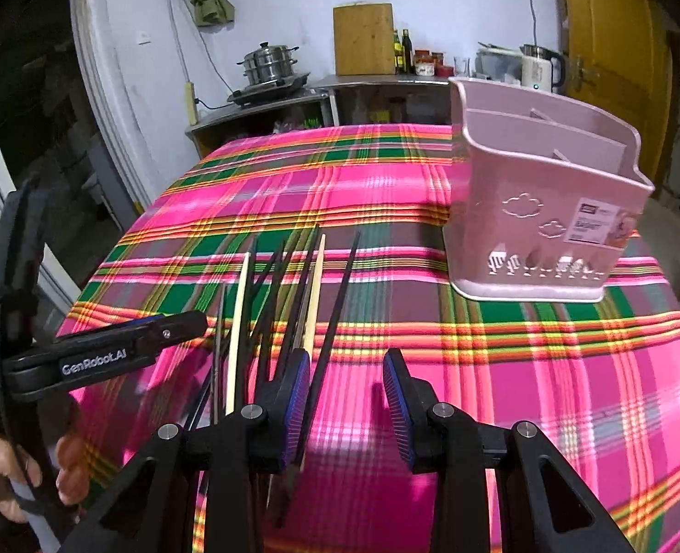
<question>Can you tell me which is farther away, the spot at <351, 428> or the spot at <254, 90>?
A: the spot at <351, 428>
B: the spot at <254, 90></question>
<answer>B: the spot at <254, 90></answer>
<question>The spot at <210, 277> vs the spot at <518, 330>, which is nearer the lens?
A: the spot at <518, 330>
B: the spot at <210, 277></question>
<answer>A: the spot at <518, 330></answer>
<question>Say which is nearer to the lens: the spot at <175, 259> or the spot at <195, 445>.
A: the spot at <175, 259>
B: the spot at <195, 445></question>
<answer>B: the spot at <195, 445></answer>
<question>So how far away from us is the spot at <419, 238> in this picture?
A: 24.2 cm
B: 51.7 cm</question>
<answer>A: 24.2 cm</answer>
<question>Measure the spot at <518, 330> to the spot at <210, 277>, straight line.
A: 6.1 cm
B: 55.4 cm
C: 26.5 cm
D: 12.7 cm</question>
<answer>C: 26.5 cm</answer>
